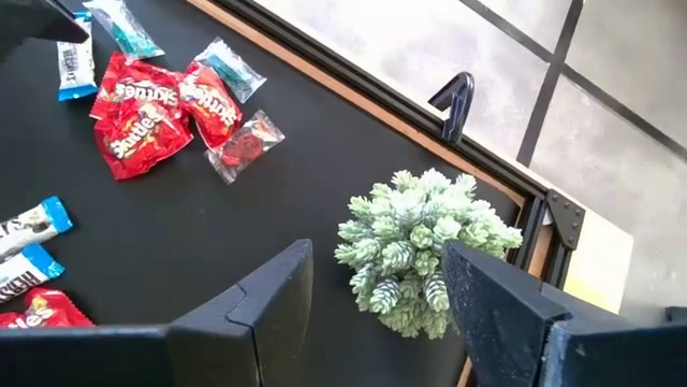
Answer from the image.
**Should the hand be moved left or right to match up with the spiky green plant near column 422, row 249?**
right

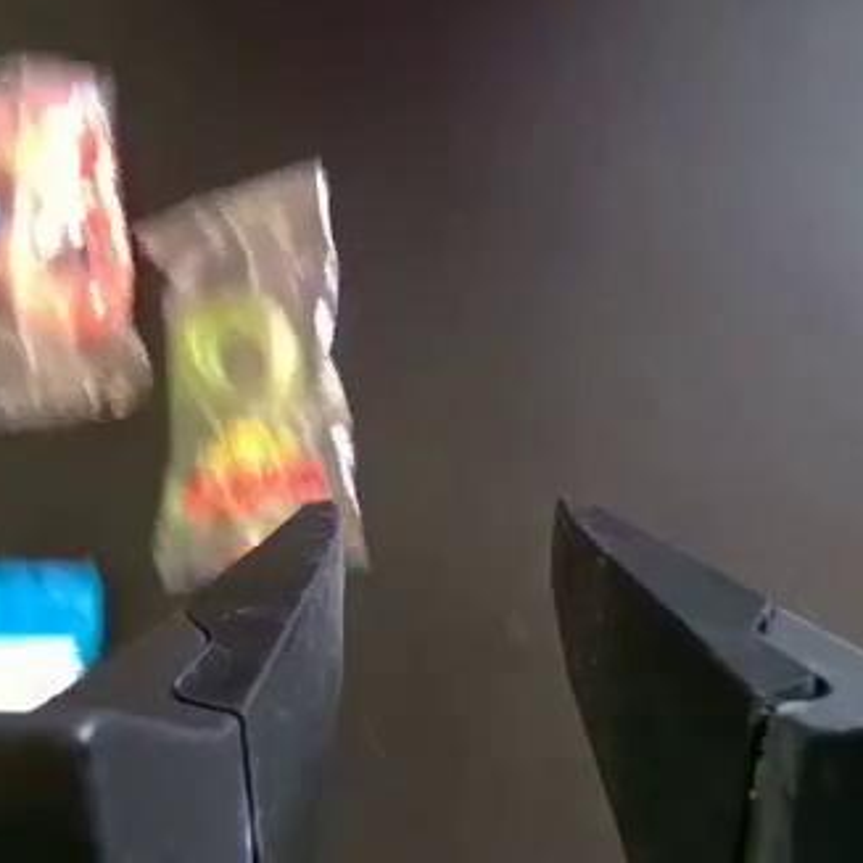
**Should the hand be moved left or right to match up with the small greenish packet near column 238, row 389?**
left

